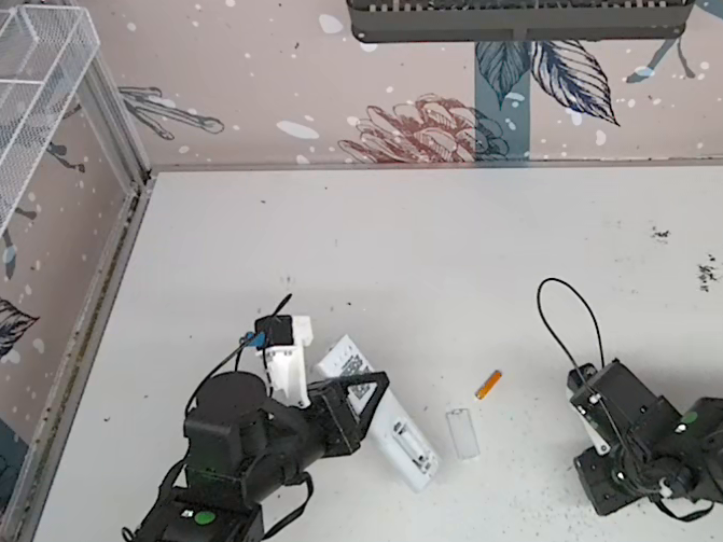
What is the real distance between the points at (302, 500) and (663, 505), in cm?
35.6
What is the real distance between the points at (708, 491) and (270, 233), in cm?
76.5
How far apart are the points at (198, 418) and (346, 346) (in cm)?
20.2
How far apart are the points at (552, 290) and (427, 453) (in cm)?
22.3
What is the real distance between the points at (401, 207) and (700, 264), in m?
0.455
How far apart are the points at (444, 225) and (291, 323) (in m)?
0.448
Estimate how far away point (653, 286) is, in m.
1.099
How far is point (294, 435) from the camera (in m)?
0.717
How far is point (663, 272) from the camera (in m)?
1.114
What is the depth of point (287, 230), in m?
1.187
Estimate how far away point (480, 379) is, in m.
1.006
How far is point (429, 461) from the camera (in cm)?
83.7
